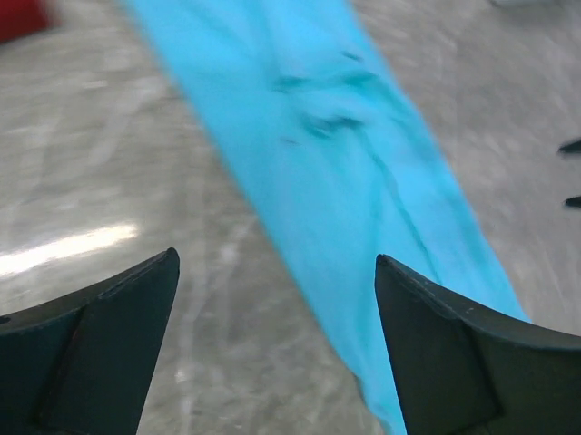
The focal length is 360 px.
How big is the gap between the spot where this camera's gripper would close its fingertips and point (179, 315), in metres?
0.180

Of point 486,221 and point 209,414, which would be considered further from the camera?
point 486,221

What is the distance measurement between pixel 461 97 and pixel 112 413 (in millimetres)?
483

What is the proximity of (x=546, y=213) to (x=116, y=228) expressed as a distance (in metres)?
0.522

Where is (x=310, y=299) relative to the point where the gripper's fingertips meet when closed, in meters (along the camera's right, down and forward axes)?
(0.026, 0.058, 0.187)

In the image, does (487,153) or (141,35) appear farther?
(487,153)

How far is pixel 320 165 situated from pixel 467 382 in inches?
11.55

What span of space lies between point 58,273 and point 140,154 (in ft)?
0.368

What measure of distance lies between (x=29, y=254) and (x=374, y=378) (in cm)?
31.9

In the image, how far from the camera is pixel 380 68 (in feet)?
1.277

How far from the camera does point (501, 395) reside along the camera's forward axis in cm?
6.1

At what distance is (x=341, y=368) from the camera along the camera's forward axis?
0.342 meters

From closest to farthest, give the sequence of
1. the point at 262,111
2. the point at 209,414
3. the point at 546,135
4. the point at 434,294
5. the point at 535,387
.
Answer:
1. the point at 535,387
2. the point at 434,294
3. the point at 209,414
4. the point at 262,111
5. the point at 546,135

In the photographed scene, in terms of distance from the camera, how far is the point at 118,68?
30.0 cm

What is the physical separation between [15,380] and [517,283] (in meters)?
0.507

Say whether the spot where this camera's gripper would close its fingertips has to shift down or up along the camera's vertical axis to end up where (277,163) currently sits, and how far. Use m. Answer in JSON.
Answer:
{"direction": "up", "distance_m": 0.070}

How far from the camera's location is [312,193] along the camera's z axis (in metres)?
0.346

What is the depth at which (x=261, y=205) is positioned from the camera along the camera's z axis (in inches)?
12.86

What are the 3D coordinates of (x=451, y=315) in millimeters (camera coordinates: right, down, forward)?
(39, 23, 84)

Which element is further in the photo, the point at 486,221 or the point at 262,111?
the point at 486,221

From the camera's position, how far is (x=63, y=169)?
0.907 ft

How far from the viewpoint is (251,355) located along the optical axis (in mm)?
312

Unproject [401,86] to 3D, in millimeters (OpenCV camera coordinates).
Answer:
(130, -155, 410)

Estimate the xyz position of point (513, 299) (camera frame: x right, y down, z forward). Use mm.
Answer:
(275, 98, 431)

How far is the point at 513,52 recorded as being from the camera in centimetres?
49.1

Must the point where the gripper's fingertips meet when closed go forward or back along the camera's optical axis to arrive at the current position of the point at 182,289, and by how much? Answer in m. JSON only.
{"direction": "forward", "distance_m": 0.149}

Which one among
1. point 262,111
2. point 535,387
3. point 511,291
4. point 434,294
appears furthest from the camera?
point 511,291
